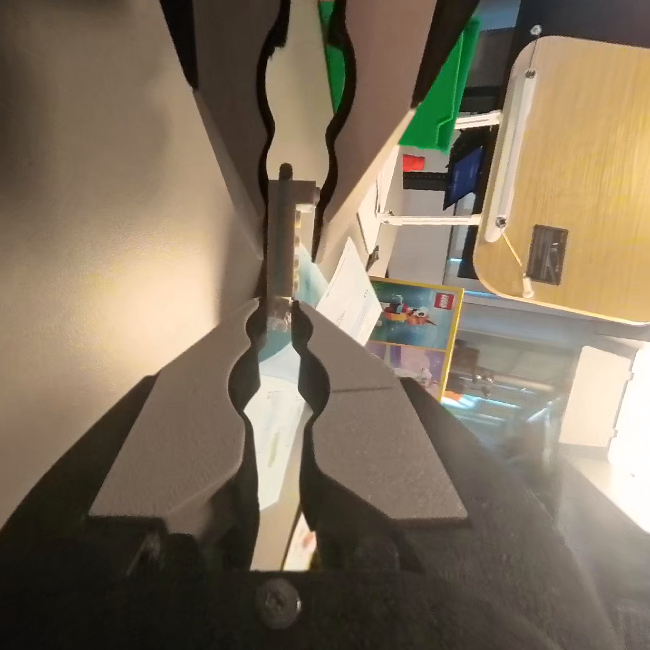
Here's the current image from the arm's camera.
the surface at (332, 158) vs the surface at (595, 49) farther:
The surface at (595, 49)
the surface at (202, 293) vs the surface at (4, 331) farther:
The surface at (202, 293)
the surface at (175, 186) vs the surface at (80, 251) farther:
The surface at (175, 186)
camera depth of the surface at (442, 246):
4586mm
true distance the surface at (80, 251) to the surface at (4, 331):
39mm
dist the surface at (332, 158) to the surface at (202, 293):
110mm
